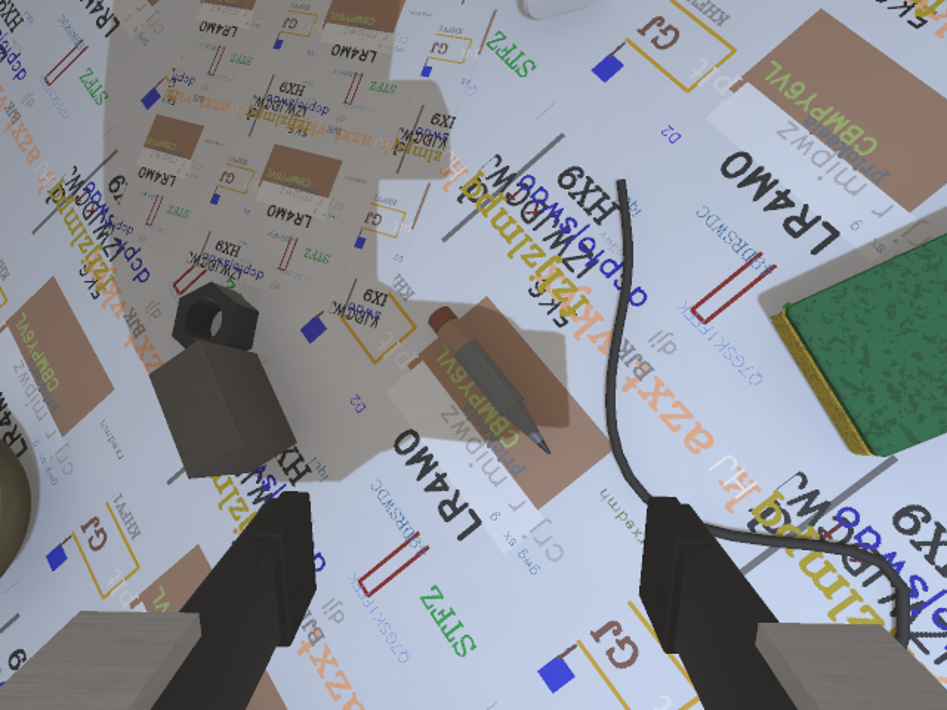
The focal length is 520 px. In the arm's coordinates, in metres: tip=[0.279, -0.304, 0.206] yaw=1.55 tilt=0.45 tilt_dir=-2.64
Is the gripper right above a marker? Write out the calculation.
Marker: at (484, 373)
Spot straight below the gripper: (544, 488)
Gap right in the image ≈ -0.026 m
Gap up in the image ≈ 0.055 m
Image right, in the arm's axes = (cos(yaw), sin(yaw)) = (cos(1.55), sin(1.55)) = (0.021, 1.000)
Image up, in the arm's axes = (-sin(yaw), cos(yaw)) = (-1.000, 0.021)
Move = gap right × image right + gap up × image up = -0.026 × (0.021, 1.000) + 0.055 × (-1.000, 0.021) = (-0.056, -0.025) m
Target = tip + move = (0.279, -0.304) + (-0.056, -0.025) = (0.223, -0.329) m
Length of the move = √((-0.056)² + (-0.025)²) = 0.061 m
Lined up (within 0.02 m)? 0.061 ≥ 0.02, so no
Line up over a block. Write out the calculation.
Block: at (221, 410)
Spot straight below the gripper: (544, 488)
Gap right in the image ≈ -0.148 m
Gap up in the image ≈ 0.036 m
Image right, in the arm's axes = (cos(yaw), sin(yaw)) = (cos(1.55), sin(1.55)) = (0.021, 1.000)
Image up, in the arm's axes = (-sin(yaw), cos(yaw)) = (-1.000, 0.021)
Move = gap right × image right + gap up × image up = -0.148 × (0.021, 1.000) + 0.036 × (-1.000, 0.021) = (-0.039, -0.147) m
Target = tip + move = (0.279, -0.304) + (-0.039, -0.147) = (0.240, -0.451) m
Length of the move = √((-0.039)² + (-0.147)²) = 0.152 m
Lined up already (within 0.02 m)? 0.152 ≥ 0.02, so no
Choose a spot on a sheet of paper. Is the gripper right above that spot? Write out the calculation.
Sheet of paper: at (304, 142)
Spot straight below the gripper: (544, 488)
Gap right in the image ≈ -0.143 m
Gap up in the image ≈ 0.201 m
Image right, in the arm's axes = (cos(yaw), sin(yaw)) = (cos(1.55), sin(1.55)) = (0.021, 1.000)
Image up, in the arm's axes = (-sin(yaw), cos(yaw)) = (-1.000, 0.021)
Move = gap right × image right + gap up × image up = -0.143 × (0.021, 1.000) + 0.201 × (-1.000, 0.021) = (-0.204, -0.139) m
Target = tip + move = (0.279, -0.304) + (-0.204, -0.139) = (0.075, -0.443) m
Length of the move = √((-0.204)² + (-0.139)²) = 0.247 m
Lined up (within 0.02 m)? 0.247 ≥ 0.02, so no
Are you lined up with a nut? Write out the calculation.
Nut: at (204, 312)
Spot straight below the gripper: (544, 488)
Gap right in the image ≈ -0.197 m
Gap up in the image ≈ 0.096 m
Image right, in the arm's axes = (cos(yaw), sin(yaw)) = (cos(1.55), sin(1.55)) = (0.021, 1.000)
Image up, in the arm's axes = (-sin(yaw), cos(yaw)) = (-1.000, 0.021)
Move = gap right × image right + gap up × image up = -0.197 × (0.021, 1.000) + 0.096 × (-1.000, 0.021) = (-0.100, -0.195) m
Target = tip + move = (0.279, -0.304) + (-0.100, -0.195) = (0.179, -0.499) m
Length of the move = √((-0.100)² + (-0.195)²) = 0.219 m
Lined up (within 0.02 m)? 0.219 ≥ 0.02, so no
